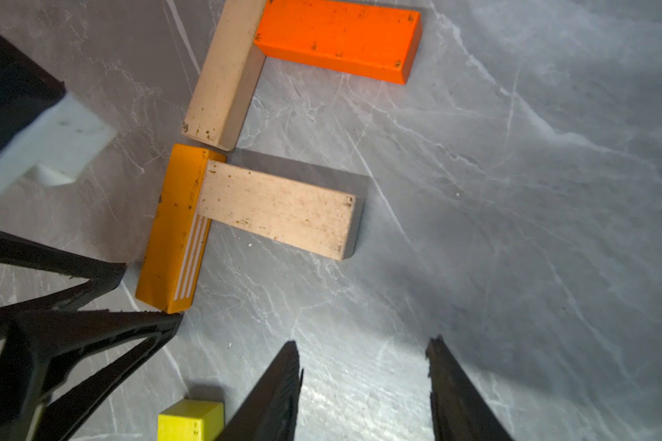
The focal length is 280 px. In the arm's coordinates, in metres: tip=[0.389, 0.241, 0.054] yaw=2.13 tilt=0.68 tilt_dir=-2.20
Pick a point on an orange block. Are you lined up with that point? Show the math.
Orange block: at (347, 37)
Going straight down, the gripper lands at: (390, 326)
Offset right in the image ≈ -0.018 m
Offset up in the image ≈ 0.132 m
Image right, in the arm's axes = (cos(yaw), sin(yaw)) = (cos(2.13), sin(2.13)) = (-0.531, 0.848)
Image up, in the arm's axes = (-sin(yaw), cos(yaw)) = (-0.848, -0.531)
Move = offset right × image right + offset up × image up = -0.018 × (-0.531, 0.848) + 0.132 × (-0.848, -0.531) = (-0.102, -0.085) m
Goal = tip + move = (0.389, 0.241) + (-0.102, -0.085) = (0.287, 0.156) m
Length of the move = √((-0.102)² + (-0.085)²) = 0.133 m
Lined up (within 0.02 m)? 0.133 ≥ 0.02, so no
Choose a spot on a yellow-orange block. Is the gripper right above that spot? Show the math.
Yellow-orange block: at (180, 228)
Going straight down, the gripper lands at: (390, 326)
Offset right in the image ≈ -0.116 m
Offset up in the image ≈ 0.043 m
Image right, in the arm's axes = (cos(yaw), sin(yaw)) = (cos(2.13), sin(2.13)) = (-0.531, 0.848)
Image up, in the arm's axes = (-sin(yaw), cos(yaw)) = (-0.848, -0.531)
Move = offset right × image right + offset up × image up = -0.116 × (-0.531, 0.848) + 0.043 × (-0.848, -0.531) = (0.025, -0.121) m
Goal = tip + move = (0.389, 0.241) + (0.025, -0.121) = (0.414, 0.120) m
Length of the move = √(0.025² + (-0.121)²) = 0.124 m
Lined up (within 0.02 m)? 0.124 ≥ 0.02, so no
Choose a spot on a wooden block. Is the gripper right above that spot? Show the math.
Wooden block: at (299, 214)
Going straight down, the gripper lands at: (390, 326)
Offset right in the image ≈ -0.042 m
Offset up in the image ≈ 0.048 m
Image right, in the arm's axes = (cos(yaw), sin(yaw)) = (cos(2.13), sin(2.13)) = (-0.531, 0.848)
Image up, in the arm's axes = (-sin(yaw), cos(yaw)) = (-0.848, -0.531)
Move = offset right × image right + offset up × image up = -0.042 × (-0.531, 0.848) + 0.048 × (-0.848, -0.531) = (-0.018, -0.061) m
Goal = tip + move = (0.389, 0.241) + (-0.018, -0.061) = (0.371, 0.180) m
Length of the move = √((-0.018)² + (-0.061)²) = 0.064 m
Lined up (within 0.02 m)? 0.064 ≥ 0.02, so no
